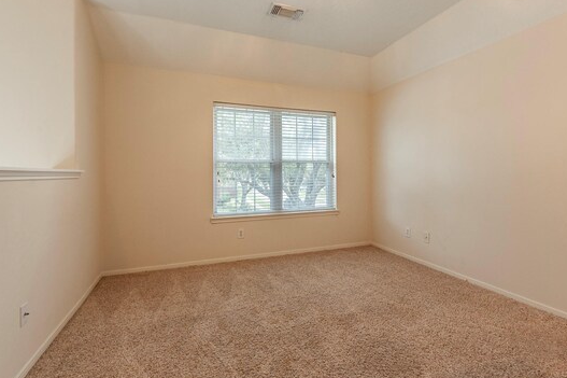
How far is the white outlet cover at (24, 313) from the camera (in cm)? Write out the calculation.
Opposite edges: (24, 303), (24, 325)
True size ≈ 11.7 cm
Size in the image = 325 - 303 = 22 px
Focal length ≈ 280 px
Depth = focal length * true size / size in the image = 280 * 11.7 / 22 = 148.9 cm
